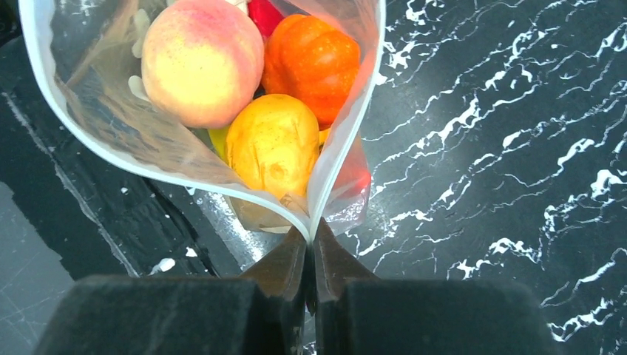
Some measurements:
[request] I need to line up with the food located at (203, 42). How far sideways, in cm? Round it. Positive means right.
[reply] -6
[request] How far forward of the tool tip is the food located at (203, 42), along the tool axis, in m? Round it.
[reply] 0.09
